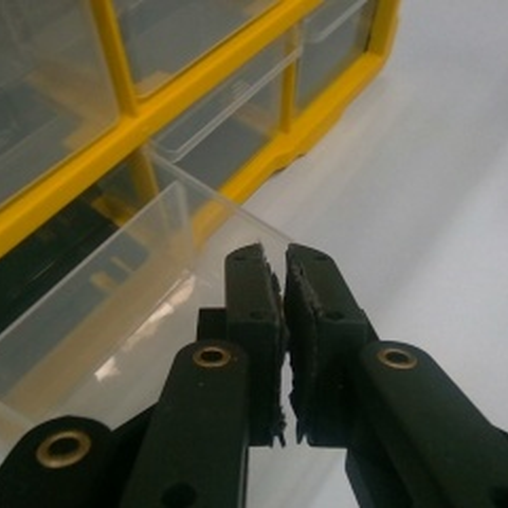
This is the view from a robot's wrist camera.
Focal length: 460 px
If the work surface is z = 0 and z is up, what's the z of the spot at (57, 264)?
approximately 0.023 m

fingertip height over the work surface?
approximately 0.150 m

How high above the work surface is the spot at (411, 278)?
approximately 0.000 m

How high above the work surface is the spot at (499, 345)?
approximately 0.000 m

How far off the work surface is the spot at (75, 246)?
approximately 0.023 m

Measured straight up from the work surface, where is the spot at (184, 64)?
approximately 0.126 m

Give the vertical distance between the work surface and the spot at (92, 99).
approximately 0.138 m

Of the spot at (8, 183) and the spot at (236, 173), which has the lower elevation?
the spot at (236, 173)

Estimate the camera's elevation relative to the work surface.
approximately 0.249 m

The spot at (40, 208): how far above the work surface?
approximately 0.117 m

